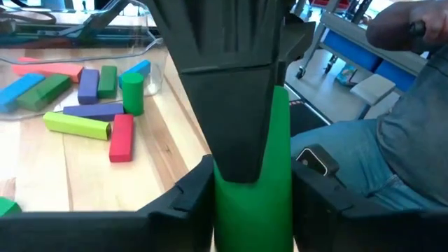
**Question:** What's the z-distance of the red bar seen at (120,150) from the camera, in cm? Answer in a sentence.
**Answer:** The red bar seen at (120,150) sits 27.7 centimeters from the camera.

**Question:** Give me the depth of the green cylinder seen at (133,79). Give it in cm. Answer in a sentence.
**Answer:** From the look of it, the green cylinder seen at (133,79) is 31.7 centimeters from the camera.

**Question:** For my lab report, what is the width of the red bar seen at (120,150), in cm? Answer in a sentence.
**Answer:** For the red bar seen at (120,150), the width is 2.5 centimeters.

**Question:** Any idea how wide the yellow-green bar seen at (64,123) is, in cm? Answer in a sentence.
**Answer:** The yellow-green bar seen at (64,123) measures 2.2 centimeters across.

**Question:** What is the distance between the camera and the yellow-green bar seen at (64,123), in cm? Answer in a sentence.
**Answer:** Seen from the camera, the yellow-green bar seen at (64,123) lies at a depth of 28.0 centimeters.

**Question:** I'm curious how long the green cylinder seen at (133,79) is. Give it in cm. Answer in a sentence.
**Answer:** Measured end to end, the green cylinder seen at (133,79) is approximately 6.0 centimeters.

